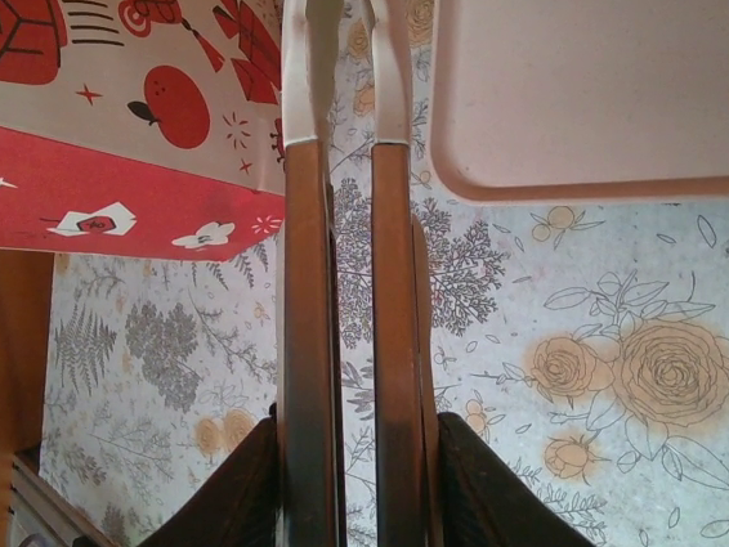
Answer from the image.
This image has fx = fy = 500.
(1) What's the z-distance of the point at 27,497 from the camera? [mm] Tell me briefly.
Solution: Seen from the camera, the point at 27,497 lies at a depth of 613 mm.
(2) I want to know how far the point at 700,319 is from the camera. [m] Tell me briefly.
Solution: The point at 700,319 appears at a camera distance of 0.195 m.
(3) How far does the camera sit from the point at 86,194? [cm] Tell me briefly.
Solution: Seen from the camera, the point at 86,194 lies at a depth of 22.2 cm.
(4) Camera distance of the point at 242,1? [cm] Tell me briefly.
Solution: The depth of the point at 242,1 is 29.4 cm.
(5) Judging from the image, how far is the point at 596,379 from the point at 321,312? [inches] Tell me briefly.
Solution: The distance separating the point at 596,379 and the point at 321,312 is roughly 6.9 in.
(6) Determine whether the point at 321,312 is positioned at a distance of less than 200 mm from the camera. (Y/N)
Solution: Y
